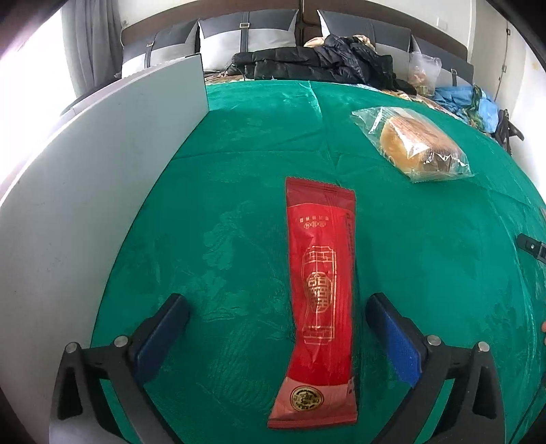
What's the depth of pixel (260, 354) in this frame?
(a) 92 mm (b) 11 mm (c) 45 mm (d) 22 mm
a
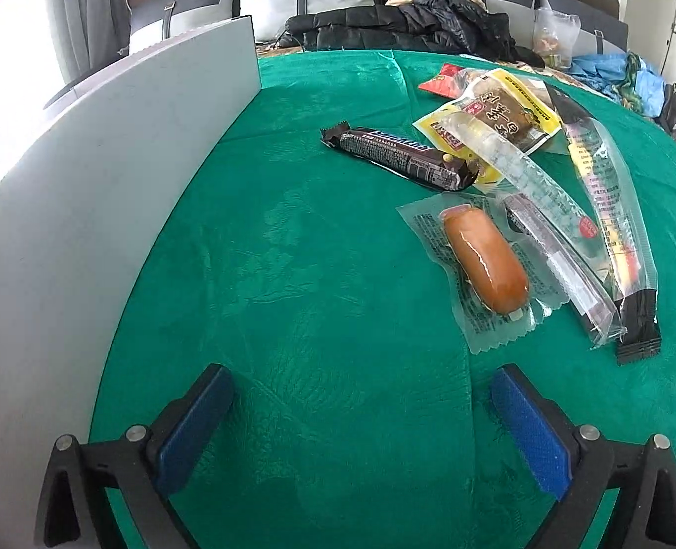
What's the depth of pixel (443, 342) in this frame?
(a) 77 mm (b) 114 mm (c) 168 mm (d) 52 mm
b
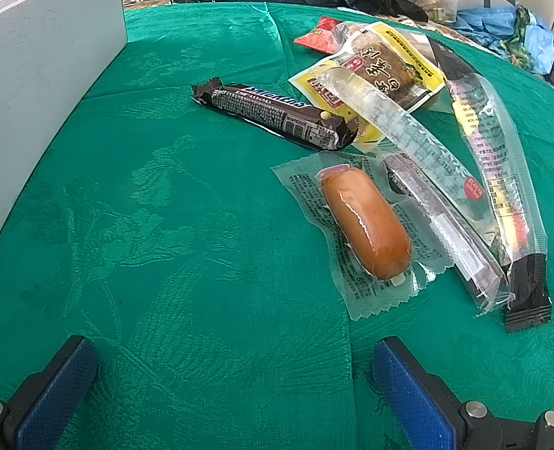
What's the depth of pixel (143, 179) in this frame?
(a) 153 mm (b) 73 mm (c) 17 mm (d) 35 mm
a
